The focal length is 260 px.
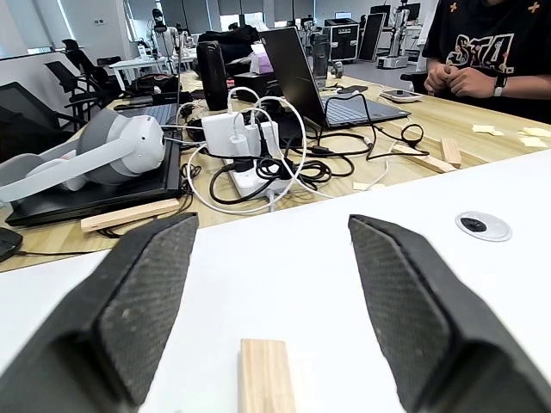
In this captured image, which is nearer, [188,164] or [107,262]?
[107,262]

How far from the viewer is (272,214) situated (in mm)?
334

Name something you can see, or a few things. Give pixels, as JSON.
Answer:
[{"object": "cable grommet", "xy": [482, 225]}]

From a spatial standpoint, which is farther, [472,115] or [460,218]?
[472,115]

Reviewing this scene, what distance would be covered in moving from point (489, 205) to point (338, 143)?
271mm

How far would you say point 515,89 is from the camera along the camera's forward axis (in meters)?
0.703

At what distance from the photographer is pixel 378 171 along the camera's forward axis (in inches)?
16.14

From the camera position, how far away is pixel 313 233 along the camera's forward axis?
30.1cm

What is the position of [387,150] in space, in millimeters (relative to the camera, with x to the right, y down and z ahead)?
(205, -116, 471)

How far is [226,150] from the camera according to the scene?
0.461 meters

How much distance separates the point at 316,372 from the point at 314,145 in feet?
1.350

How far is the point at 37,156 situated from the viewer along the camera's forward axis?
429mm

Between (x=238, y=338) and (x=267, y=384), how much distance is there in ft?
0.136

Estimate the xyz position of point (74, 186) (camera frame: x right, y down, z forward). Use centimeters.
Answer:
(-31.1, -4.3, 40.6)

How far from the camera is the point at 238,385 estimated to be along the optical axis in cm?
18.4

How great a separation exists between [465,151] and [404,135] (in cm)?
11.1

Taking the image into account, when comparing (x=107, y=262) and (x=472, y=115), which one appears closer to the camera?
(x=107, y=262)

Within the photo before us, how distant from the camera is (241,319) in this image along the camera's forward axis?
224 millimetres
